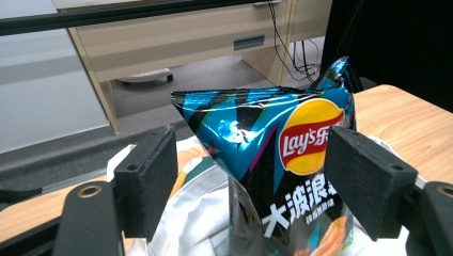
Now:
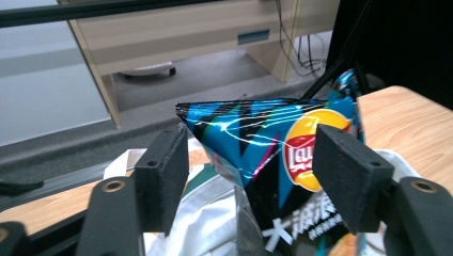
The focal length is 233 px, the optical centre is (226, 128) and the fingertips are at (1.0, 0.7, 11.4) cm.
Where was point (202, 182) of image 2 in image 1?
[201, 172]
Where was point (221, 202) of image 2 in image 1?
[219, 191]
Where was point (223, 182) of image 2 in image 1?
[221, 172]
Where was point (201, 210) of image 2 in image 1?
[200, 199]
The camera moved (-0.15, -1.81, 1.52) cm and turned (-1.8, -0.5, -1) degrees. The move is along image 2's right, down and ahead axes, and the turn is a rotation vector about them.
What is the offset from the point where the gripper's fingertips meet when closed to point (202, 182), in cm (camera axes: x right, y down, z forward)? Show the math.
Match in image 1: (201, 172)
Lens distortion: small
With the camera's turn undone = (201, 172) rotated by (1.8, 0.5, 1) degrees = (202, 164)
Parallax in y = 164 - 182 = -18 px
Pixels from centre = 164 - 128 = 36 px
Depth = (focal length · move down - pixels from centre · move ahead) / parallax = (233 · (-1.81) - 36 · 1.52) / (-18) = (-421.73 - 54.72) / (-18) = -476.45 / (-18) = 26.5 cm
Right of the camera ≈ -2.8 cm
Down from the camera ≈ 6.3 cm
From the fingertips = (right, down, depth) - fingertips = (-2.8, 6.3, 26.5) - (1.0, 0.7, 11.4) = (-3.8, 5.6, 15.1) cm
Would the fingertips close on that exact spot? no
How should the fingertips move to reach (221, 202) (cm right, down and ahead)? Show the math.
Match in image 1: (219, 191)
Lens distortion: small
With the camera's turn undone = (219, 191) rotated by (1.8, 0.5, 1) degrees = (220, 183)
Parallax in y = 183 - 202 = -19 px
Pixels from centre = 183 - 128 = 55 px
Depth = (focal length · move down - pixels from centre · move ahead) / parallax = (233 · (-1.81) - 55 · 1.52) / (-19) = (-421.73 - 83.6) / (-19) = -505.33 / (-19) = 26.6 cm
Right of the camera = (x - centre x) · depth / focal length = (221 - 226) · 26.6 / 233 = -0.6 cm
Down from the camera = (y - centre y) · depth / focal length = (202 - 128) · 26.6 / 233 = 8.4 cm
From the fingertips = (right, down, depth) - fingertips = (-0.6, 8.4, 26.6) - (1.0, 0.7, 11.4) = (-1.6, 7.7, 15.2) cm
Would the fingertips close on that exact spot? no
